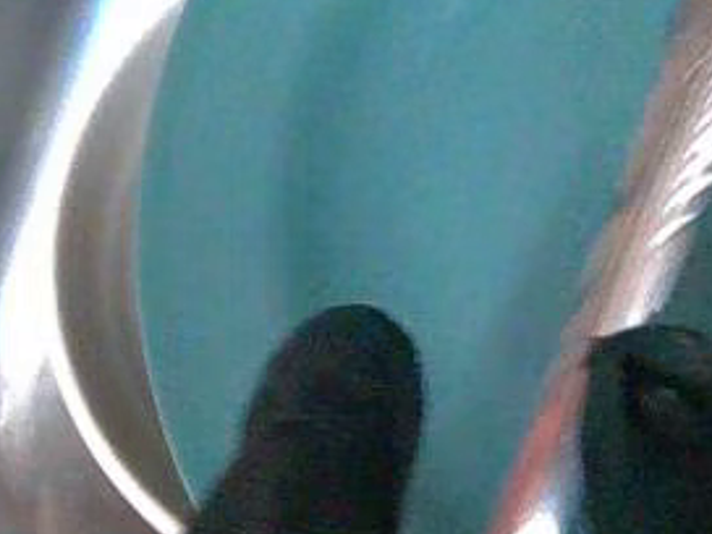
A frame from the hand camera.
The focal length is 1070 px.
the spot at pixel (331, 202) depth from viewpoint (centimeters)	19.7
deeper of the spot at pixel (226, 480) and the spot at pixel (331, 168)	spot at pixel (331, 168)
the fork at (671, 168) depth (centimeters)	13.7
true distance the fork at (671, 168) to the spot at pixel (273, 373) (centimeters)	7.1
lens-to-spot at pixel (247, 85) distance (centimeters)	20.2
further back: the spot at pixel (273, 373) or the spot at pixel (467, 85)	spot at pixel (467, 85)
